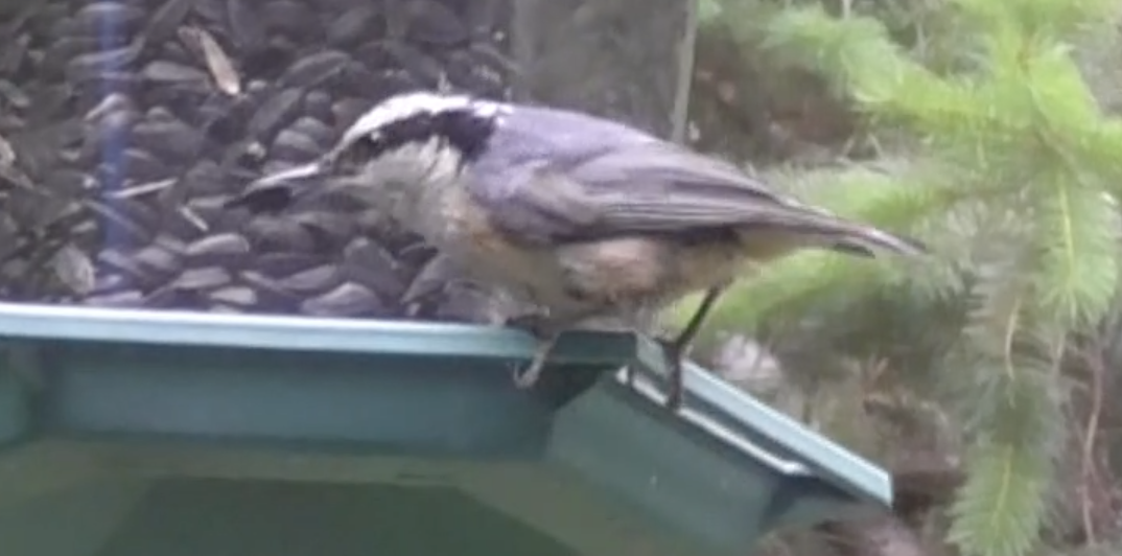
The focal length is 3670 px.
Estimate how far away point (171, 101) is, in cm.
62.1
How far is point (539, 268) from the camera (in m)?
0.58
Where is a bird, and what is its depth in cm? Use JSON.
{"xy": [570, 208], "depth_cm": 57.4}
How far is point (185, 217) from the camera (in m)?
0.62
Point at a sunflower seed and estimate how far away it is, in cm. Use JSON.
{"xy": [345, 302], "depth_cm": 61.2}
